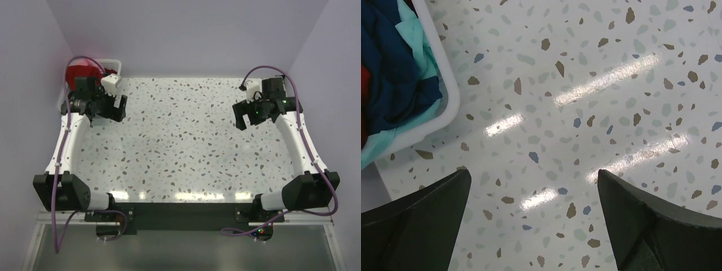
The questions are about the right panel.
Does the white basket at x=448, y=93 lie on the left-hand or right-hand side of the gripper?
Confirmed: left.

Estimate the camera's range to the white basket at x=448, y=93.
Somewhere near 253 millimetres.

